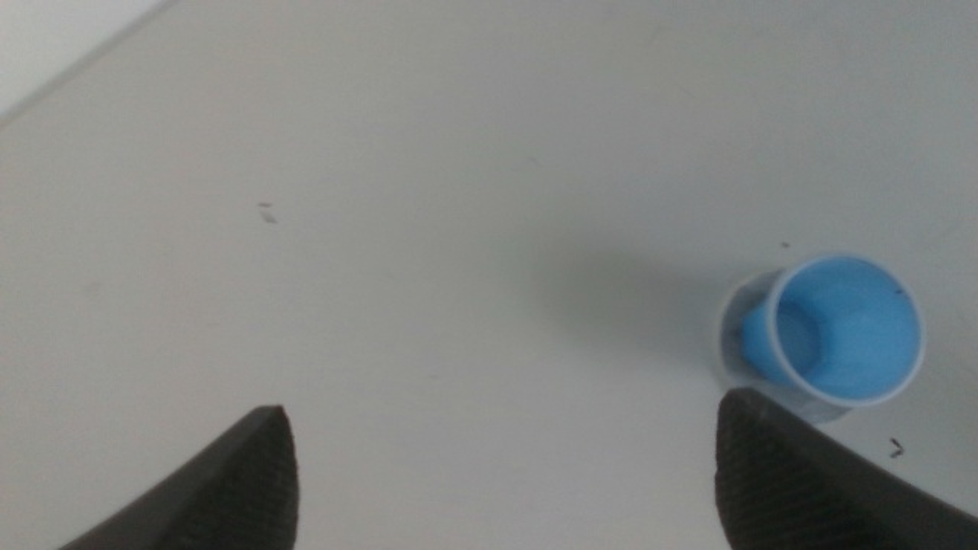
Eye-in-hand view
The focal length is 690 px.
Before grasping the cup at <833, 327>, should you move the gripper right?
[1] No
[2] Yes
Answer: 2
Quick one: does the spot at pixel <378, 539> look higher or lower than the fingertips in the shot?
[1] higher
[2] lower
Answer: 2
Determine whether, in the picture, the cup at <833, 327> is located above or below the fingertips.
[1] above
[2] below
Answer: 1
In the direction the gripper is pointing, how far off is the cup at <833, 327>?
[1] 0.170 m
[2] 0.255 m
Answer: 2
